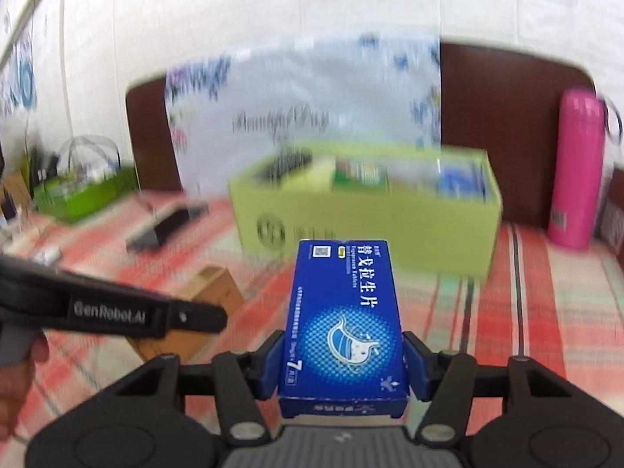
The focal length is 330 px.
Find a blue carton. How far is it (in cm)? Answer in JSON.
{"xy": [342, 365], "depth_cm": 12.3}
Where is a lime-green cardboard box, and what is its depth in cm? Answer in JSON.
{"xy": [437, 234], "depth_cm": 29.2}
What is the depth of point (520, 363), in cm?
8.2
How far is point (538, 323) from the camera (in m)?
0.253
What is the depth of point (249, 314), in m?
0.289
